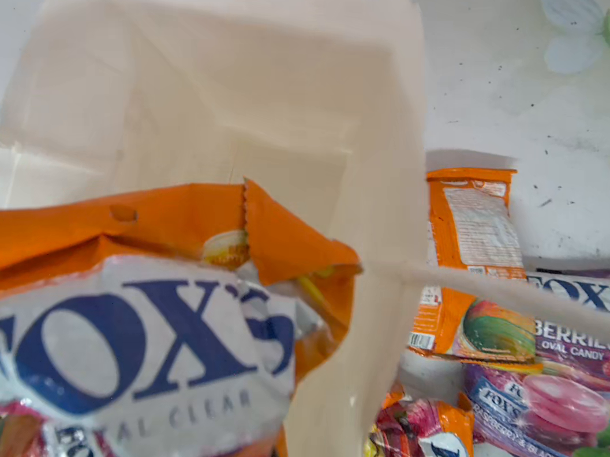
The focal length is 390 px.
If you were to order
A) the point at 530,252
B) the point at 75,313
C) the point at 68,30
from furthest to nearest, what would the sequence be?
the point at 530,252 > the point at 68,30 > the point at 75,313

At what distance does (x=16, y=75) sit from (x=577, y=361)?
1.287 ft

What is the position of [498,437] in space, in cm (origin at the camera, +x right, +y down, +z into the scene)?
(13.9, 14.6, 34.2)

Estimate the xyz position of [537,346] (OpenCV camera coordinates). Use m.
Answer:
(0.167, 0.080, 0.340)

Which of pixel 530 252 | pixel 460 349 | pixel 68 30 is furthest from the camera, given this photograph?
pixel 530 252

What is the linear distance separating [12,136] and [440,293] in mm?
286

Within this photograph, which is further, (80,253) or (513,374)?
(513,374)

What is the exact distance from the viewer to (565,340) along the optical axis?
0.34m

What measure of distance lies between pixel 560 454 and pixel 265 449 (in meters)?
0.34

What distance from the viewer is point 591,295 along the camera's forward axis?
0.34 meters

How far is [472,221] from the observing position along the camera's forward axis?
0.33 metres

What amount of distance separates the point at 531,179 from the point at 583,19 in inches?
5.30

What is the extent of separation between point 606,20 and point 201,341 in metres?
0.44

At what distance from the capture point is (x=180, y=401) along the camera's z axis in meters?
0.06

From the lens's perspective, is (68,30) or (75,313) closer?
(75,313)

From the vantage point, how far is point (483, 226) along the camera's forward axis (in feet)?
1.09

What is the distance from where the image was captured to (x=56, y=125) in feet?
0.46

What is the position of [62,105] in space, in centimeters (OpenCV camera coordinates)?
(-10.0, -4.8, 14.1)

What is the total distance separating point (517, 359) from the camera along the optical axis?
0.34 m

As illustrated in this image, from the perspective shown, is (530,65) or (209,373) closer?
(209,373)

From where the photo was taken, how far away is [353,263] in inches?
3.77

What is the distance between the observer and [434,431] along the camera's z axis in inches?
13.16

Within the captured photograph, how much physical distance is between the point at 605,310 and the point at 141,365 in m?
0.36
